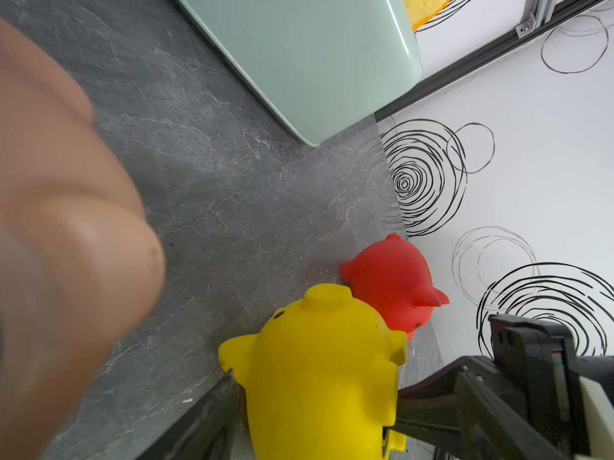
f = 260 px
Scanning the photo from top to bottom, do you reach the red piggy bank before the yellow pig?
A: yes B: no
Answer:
A
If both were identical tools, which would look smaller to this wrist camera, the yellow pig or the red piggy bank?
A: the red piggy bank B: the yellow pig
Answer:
A
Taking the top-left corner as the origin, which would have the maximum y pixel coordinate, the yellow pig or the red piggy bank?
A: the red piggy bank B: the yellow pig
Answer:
B
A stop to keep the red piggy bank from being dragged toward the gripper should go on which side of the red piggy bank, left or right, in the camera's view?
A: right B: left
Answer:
B
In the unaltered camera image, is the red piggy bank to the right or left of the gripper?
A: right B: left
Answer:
A
